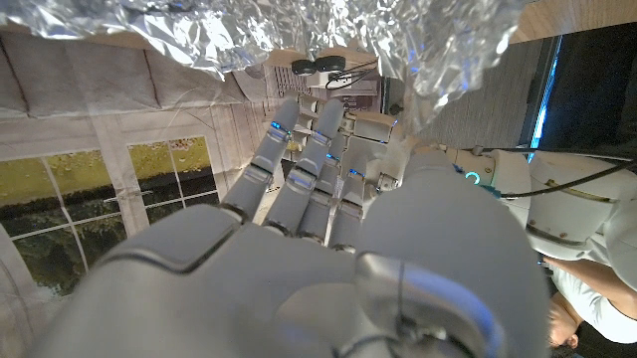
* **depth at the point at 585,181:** 19.0 centimetres
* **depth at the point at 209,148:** 53.9 centimetres
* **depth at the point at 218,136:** 54.8 centimetres
